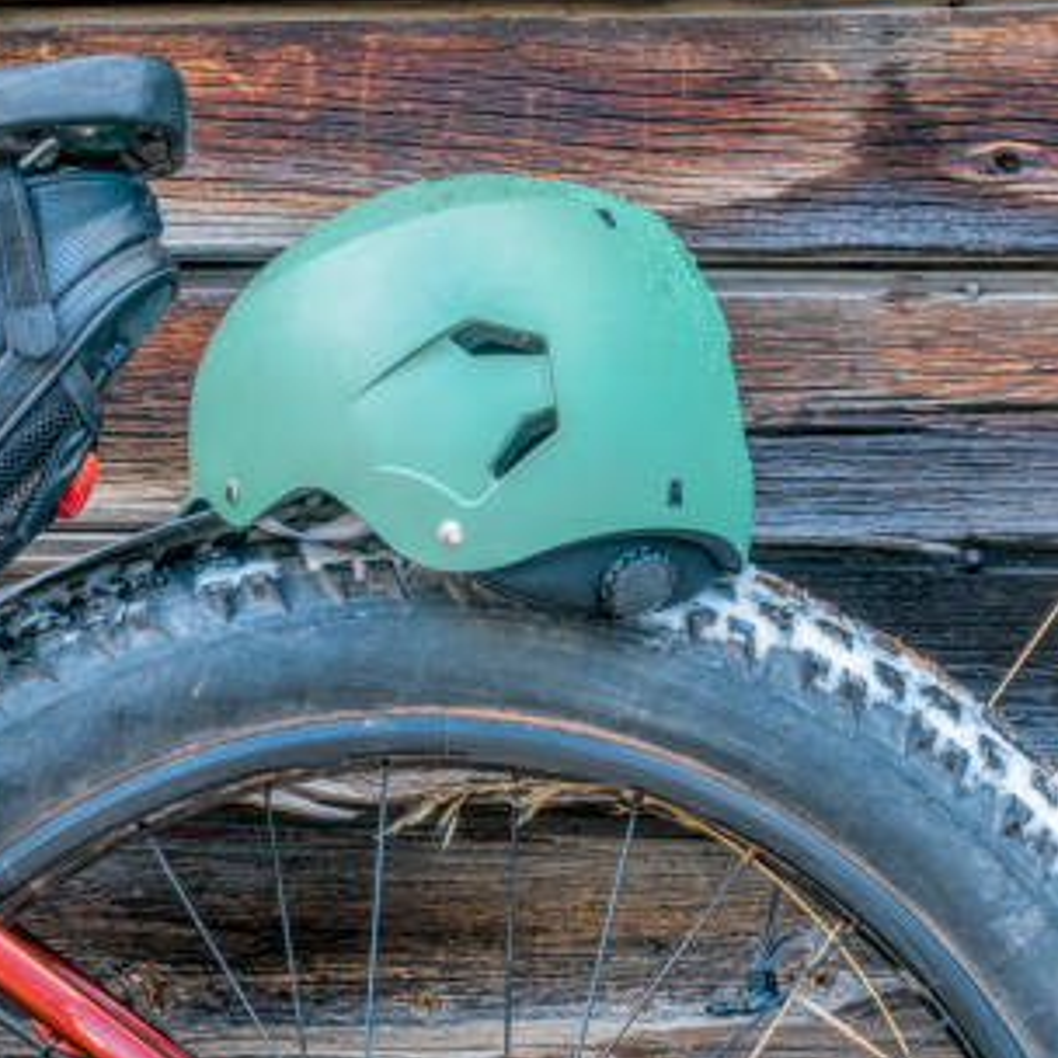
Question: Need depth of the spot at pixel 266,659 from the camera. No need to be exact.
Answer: about 43 inches

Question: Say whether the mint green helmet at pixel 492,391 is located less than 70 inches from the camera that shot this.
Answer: yes

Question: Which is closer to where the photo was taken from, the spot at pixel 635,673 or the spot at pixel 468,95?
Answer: the spot at pixel 635,673

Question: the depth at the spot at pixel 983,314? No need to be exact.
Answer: about 56 inches

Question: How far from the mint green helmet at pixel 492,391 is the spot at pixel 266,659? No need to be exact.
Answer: about 7 inches

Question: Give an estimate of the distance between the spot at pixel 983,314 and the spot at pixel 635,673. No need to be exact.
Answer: about 18 inches

